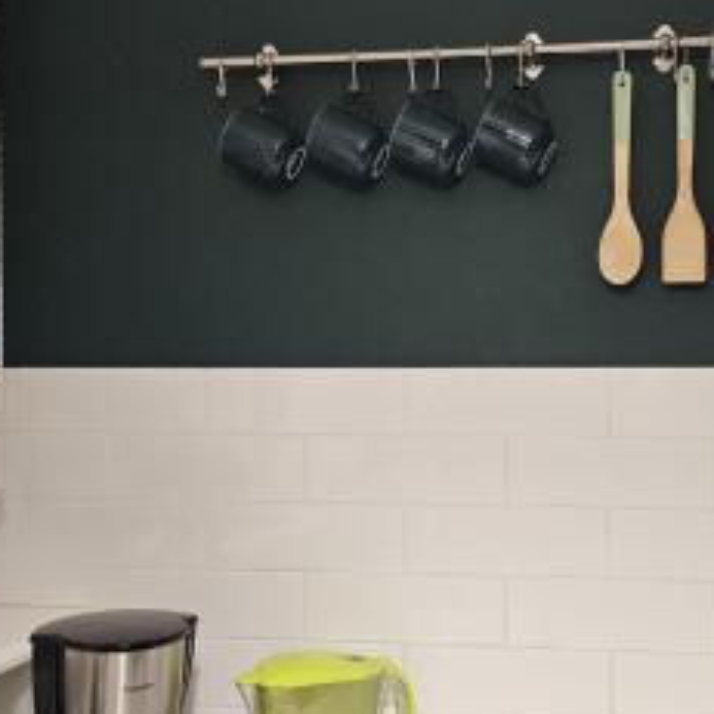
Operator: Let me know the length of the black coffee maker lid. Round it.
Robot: 0.2m
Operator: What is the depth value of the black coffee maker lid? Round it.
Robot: 2.1m
